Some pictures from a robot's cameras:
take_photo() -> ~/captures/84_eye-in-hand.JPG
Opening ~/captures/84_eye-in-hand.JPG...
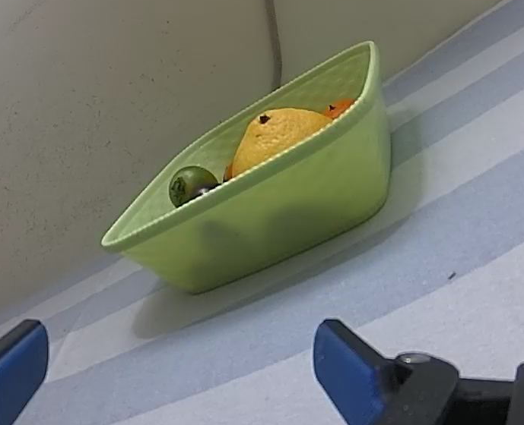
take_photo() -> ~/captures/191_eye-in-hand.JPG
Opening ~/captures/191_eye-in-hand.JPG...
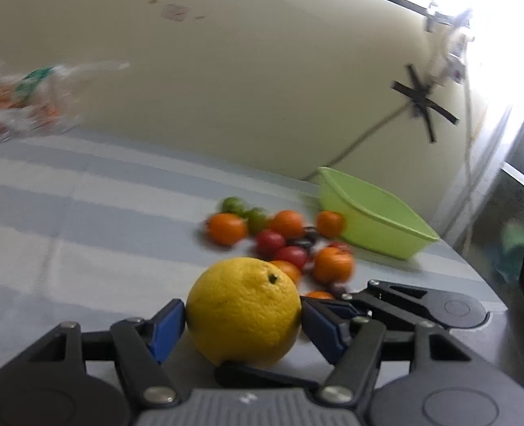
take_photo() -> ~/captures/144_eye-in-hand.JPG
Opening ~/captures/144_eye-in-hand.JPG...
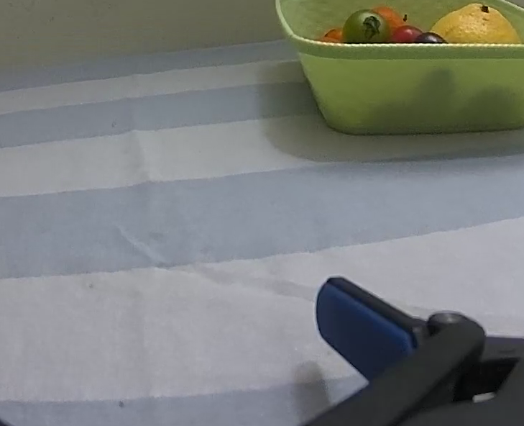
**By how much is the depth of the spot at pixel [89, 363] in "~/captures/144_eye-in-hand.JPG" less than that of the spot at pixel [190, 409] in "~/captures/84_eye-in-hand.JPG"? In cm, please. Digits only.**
6.0

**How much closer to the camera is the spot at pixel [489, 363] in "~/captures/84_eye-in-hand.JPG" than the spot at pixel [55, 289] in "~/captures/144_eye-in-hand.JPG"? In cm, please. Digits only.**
3.8

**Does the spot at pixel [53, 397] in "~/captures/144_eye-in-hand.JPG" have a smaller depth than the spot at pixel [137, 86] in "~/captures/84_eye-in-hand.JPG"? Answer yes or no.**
yes

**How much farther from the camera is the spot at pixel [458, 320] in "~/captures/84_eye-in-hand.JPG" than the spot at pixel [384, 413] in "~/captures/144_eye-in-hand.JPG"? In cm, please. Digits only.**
10.7

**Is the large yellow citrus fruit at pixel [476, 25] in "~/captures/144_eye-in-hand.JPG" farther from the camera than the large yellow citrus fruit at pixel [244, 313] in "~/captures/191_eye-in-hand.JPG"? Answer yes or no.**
yes

